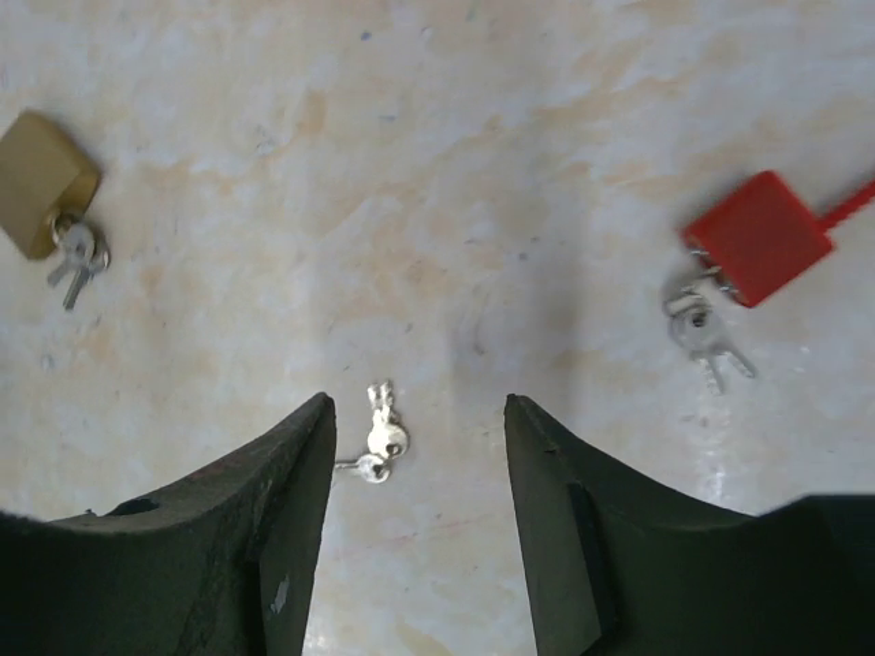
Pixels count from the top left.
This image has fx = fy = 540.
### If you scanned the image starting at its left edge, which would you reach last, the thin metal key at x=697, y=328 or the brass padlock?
the thin metal key

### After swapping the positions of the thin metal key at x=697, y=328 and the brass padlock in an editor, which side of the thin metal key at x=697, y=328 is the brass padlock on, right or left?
right

